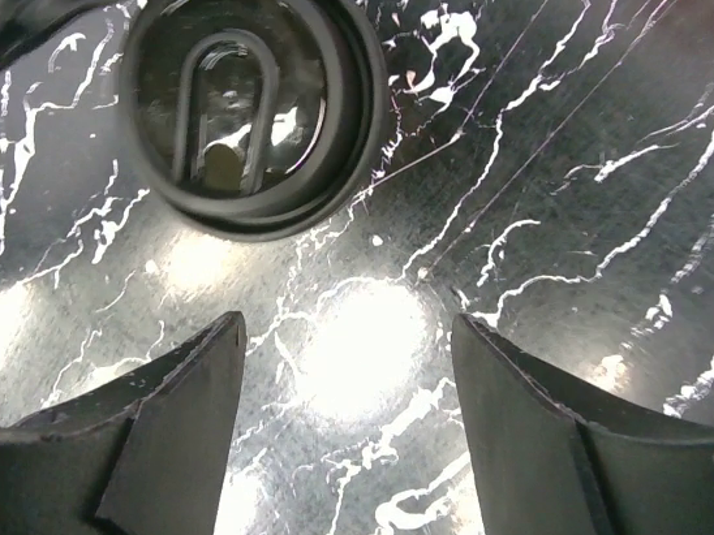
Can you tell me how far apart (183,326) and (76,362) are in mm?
77

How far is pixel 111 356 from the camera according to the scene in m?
0.294

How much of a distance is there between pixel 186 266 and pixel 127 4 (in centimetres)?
13.7

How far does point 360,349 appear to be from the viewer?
26.2 cm

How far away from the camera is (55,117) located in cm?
27.3

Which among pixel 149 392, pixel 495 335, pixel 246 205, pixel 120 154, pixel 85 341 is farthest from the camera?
pixel 85 341

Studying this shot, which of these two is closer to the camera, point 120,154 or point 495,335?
point 495,335

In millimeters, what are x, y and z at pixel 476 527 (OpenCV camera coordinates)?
(62, 136, 268)

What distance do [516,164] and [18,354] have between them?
30.6 centimetres

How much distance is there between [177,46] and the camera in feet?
0.480

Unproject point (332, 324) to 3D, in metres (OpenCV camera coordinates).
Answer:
(-0.012, 0.029, 0.263)

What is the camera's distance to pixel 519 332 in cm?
24.5

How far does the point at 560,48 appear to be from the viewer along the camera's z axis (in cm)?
21.8

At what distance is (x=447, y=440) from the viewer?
26.2 cm

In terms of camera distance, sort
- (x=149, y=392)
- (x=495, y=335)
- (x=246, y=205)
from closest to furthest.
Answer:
(x=149, y=392) < (x=495, y=335) < (x=246, y=205)

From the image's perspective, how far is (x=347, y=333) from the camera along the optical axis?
0.262 metres

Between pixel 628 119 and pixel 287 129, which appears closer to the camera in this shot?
pixel 287 129

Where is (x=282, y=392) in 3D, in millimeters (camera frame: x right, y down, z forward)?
(-40, 67, 276)

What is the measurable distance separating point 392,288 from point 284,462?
0.118 meters

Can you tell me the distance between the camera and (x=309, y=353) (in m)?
0.268

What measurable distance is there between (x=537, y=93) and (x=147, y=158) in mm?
165

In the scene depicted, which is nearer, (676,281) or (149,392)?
(149,392)

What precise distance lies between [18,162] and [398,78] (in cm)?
21.7
